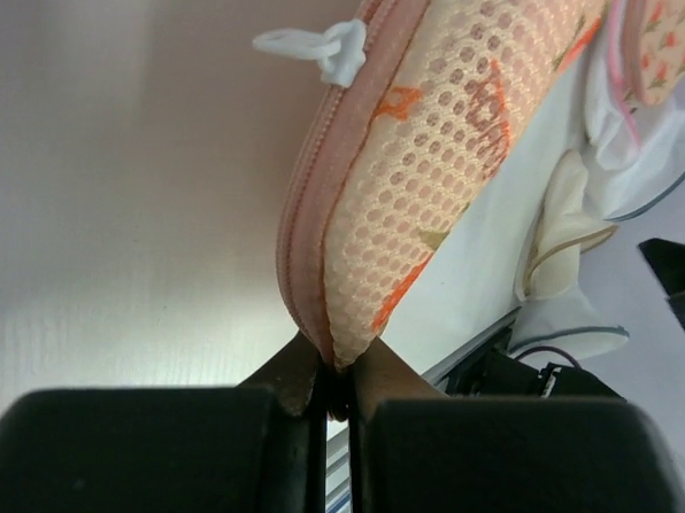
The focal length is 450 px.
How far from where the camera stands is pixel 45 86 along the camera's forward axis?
107 millimetres

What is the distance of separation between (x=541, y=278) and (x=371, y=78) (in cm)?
57.9

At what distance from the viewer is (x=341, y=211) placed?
0.259 ft

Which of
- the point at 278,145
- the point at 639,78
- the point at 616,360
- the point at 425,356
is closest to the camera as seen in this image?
the point at 278,145

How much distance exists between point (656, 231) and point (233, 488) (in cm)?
80.8

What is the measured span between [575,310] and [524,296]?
0.222 ft

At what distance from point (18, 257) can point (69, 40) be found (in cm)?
5.6

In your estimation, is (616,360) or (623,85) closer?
(623,85)

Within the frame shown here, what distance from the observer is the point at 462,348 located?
49.7 cm

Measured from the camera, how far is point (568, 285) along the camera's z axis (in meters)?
0.592

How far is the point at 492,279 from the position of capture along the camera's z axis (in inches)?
19.71

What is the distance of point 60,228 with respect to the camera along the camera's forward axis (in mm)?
121

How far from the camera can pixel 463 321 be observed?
0.467 metres

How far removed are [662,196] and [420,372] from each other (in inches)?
20.03

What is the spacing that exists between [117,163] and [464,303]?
37.8cm

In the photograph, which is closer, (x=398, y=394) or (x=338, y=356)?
(x=398, y=394)

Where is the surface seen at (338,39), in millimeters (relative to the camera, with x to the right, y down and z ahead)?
(-1, -36, 73)

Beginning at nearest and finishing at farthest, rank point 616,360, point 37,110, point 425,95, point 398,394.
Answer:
point 398,394
point 425,95
point 37,110
point 616,360

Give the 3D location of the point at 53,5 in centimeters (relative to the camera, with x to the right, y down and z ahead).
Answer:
(-6.8, -5.9, 10.4)

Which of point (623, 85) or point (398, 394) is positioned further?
point (623, 85)

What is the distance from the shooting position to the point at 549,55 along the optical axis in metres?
0.079

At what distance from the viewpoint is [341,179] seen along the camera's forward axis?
0.255ft

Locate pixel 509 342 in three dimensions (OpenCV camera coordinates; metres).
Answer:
(0.236, 0.122, 0.637)
